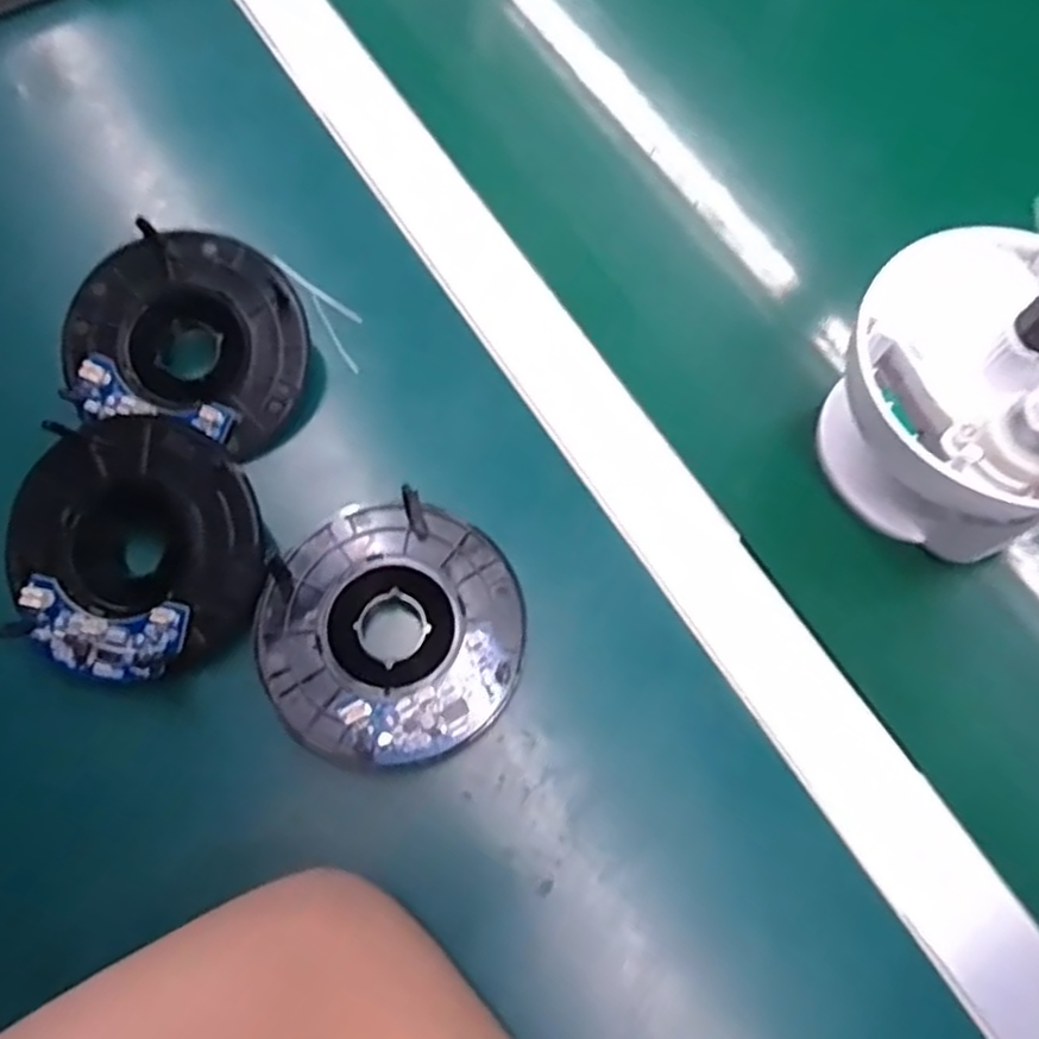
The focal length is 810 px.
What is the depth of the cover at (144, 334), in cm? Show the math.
Edges: (75, 293), (305, 391)
True size ~ 10.7 cm
Size in pixels = sqrt((305 - 75)**2 + (391 - 293)**2) = 250 px
Distance from the camera = focal length * true size / size in pixels = 810 * 10.7 / 250 = 34.7 cm
